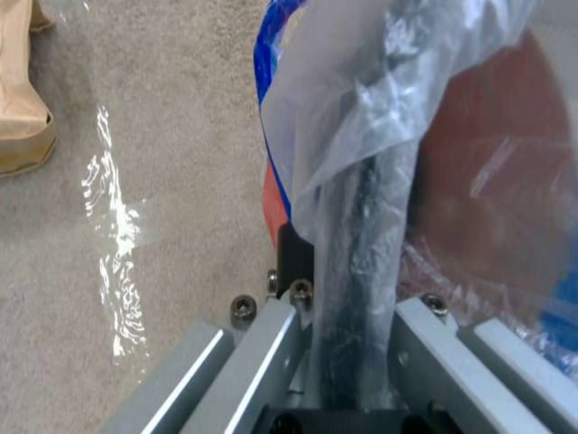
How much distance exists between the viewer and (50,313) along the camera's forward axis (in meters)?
0.337

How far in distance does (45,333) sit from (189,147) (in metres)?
0.231

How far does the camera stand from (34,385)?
332 mm

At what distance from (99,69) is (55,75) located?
4.7 cm

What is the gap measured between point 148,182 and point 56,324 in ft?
0.524

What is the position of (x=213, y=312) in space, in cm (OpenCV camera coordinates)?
(-9.8, 9.4, 38.1)

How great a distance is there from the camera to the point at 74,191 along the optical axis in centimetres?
34.5

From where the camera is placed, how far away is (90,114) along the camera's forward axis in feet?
1.149

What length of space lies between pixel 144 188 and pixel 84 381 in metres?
0.184

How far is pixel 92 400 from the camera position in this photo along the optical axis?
0.345 m

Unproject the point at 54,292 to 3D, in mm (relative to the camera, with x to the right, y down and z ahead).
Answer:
(-273, 67, 339)

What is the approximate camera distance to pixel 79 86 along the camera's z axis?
34.8 cm

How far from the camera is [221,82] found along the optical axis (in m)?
0.388

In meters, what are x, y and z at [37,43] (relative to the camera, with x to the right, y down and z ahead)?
(-0.294, -0.150, 0.341)

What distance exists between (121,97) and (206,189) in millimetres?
132

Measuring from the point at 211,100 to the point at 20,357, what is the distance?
1.027ft

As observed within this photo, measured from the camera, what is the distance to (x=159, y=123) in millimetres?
369

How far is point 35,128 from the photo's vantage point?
0.278 m
